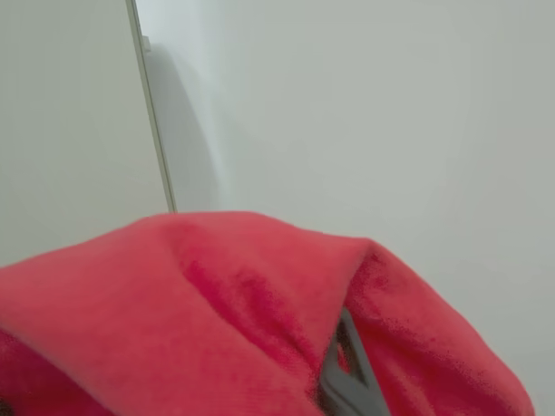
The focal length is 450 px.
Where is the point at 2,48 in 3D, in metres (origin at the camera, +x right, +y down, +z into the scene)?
(-0.326, -0.187, 0.590)

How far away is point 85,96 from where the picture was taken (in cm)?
64.0

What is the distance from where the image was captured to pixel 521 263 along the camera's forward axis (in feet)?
1.862

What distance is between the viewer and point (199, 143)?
41.02 inches

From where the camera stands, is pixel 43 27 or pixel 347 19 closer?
pixel 43 27

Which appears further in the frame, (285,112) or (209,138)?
(209,138)

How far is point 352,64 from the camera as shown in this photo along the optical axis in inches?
28.36

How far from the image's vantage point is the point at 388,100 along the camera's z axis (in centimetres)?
68.2

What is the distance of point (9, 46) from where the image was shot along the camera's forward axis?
0.594 meters

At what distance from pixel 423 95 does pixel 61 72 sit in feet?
1.565

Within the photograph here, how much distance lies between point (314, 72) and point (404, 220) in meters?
0.290

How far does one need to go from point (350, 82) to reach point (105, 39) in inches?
13.80

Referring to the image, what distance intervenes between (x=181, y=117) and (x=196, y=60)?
124 millimetres

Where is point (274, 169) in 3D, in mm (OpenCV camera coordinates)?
(-6, -78, 935)

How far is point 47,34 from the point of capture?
61.7 centimetres

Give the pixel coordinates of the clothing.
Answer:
(178, 306)

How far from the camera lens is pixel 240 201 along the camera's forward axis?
3.468ft

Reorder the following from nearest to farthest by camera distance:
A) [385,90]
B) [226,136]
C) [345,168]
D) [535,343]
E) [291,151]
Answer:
[535,343]
[385,90]
[345,168]
[291,151]
[226,136]
